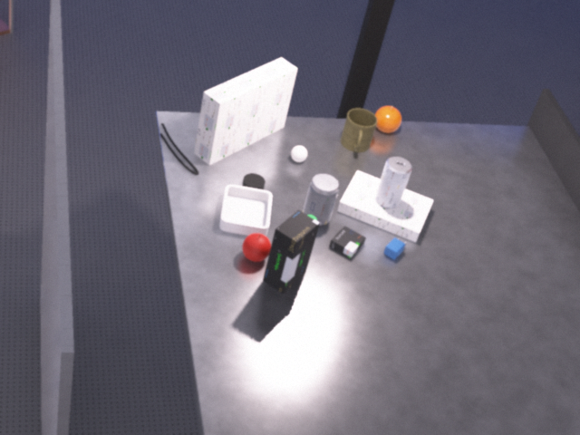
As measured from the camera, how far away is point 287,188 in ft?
8.269

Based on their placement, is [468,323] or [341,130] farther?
[341,130]

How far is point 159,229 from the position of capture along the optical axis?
11.268 ft

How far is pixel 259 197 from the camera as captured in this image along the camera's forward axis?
2.455 metres

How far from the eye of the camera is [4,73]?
154.66 inches

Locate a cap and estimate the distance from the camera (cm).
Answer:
(254, 181), 248.9 cm

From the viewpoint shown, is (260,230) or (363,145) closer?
(260,230)

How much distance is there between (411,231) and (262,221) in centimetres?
37.5

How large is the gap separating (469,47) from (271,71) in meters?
2.474

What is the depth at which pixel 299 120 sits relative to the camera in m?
2.751

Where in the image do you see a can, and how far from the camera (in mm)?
(393, 182), 2428 mm

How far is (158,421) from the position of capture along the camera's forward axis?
111.84 inches

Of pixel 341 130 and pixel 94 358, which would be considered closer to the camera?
pixel 341 130

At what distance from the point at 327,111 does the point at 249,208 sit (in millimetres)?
1807

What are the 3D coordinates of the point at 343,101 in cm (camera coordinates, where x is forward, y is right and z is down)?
(397.3, 21.8, -46.8)

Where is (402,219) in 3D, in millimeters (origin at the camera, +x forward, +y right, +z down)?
(2465, 283, 6)

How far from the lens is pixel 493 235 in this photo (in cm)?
254.1

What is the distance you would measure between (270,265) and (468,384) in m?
0.510

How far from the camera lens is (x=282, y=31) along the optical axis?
457.6 cm
